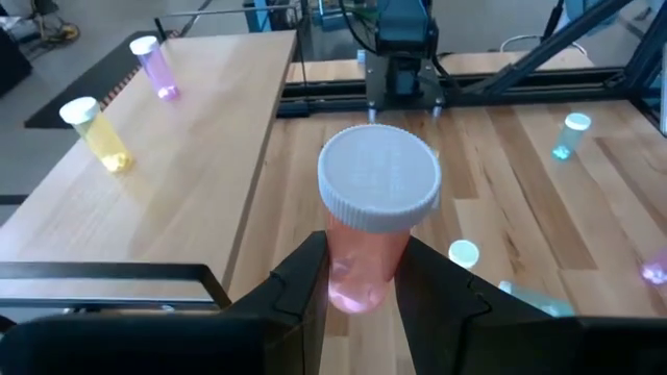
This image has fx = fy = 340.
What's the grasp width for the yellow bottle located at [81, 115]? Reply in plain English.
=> 2.4 centimeters or so.
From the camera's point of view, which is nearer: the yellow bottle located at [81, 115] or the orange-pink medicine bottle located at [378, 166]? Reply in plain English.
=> The orange-pink medicine bottle, by the look of it.
